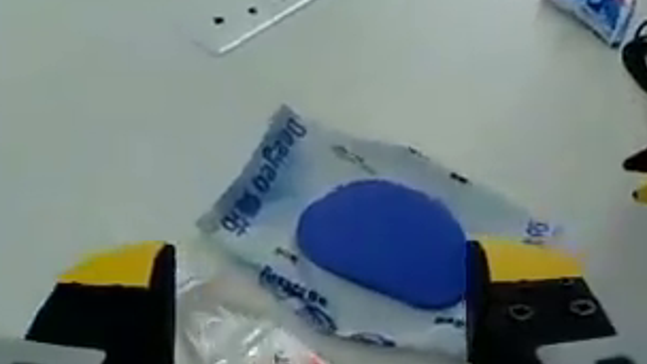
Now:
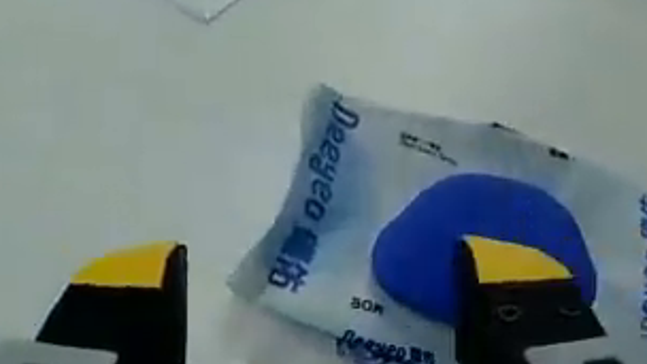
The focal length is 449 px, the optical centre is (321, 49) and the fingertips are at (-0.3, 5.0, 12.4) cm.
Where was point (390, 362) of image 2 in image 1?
[293, 297]
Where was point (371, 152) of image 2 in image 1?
[310, 154]
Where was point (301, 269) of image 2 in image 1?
[245, 222]
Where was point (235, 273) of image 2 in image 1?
[201, 217]
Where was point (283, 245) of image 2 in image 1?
[236, 202]
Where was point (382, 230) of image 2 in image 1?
[307, 207]
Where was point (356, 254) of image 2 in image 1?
[286, 219]
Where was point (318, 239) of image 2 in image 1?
[261, 204]
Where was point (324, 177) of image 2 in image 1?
[272, 164]
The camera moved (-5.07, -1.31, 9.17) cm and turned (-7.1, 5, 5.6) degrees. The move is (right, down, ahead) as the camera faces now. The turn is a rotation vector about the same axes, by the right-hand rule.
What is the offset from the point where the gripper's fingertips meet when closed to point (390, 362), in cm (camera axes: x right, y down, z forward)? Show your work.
Match in image 1: (293, 297)
Lens distortion: too large to triangulate
Depth: about 14.7 cm
Right of the camera: about 2.8 cm
Down from the camera: about 12.6 cm
From the fingertips = (right, down, depth) - fingertips = (2.8, 12.6, 14.7) - (-0.3, 5.0, 12.4) = (3.1, 7.6, 2.3) cm
Is that point where the fingertips would close? no
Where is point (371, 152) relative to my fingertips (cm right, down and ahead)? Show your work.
Match in image 1: (310, 154)
Lens distortion: small
With the camera's turn undone = (310, 154) rotated by (7.1, -5, -5.6) degrees = (279, 100)
Disparity in x = 279 - 371 = -92 px
Pixels from centre = 279 - 321 = -42 px
Depth = (focal length * move right - pixels from centre * move ahead) / disparity = (449 * (-5.07) - (-42) * 9.17) / (-92) = (-2276.43 - (-385.14)) / (-92) = -1891.29 / (-92) = 20.6 cm
Right of the camera: about 2.4 cm
Down from the camera: about 4.9 cm
From the fingertips = (right, down, depth) - fingertips = (2.4, 4.9, 20.6) - (-0.3, 5.0, 12.4) = (2.7, -0.1, 8.2) cm
Is that point where the fingertips would close? no
